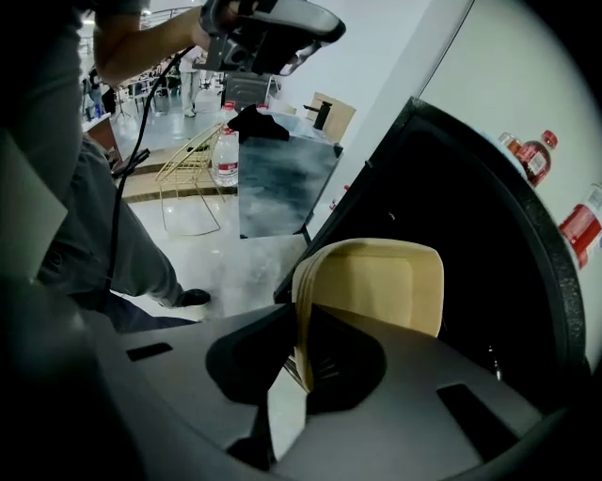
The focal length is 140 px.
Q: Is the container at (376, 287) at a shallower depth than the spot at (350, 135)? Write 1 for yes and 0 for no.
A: 1
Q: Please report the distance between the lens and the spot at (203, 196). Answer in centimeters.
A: Maybe 110.7 centimeters.
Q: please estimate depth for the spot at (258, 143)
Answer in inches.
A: About 20.1 inches.
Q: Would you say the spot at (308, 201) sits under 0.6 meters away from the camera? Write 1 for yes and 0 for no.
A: 0
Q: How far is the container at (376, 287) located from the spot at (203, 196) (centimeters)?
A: Roughly 143.6 centimeters.
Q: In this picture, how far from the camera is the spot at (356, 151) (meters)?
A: Approximately 0.665 meters.
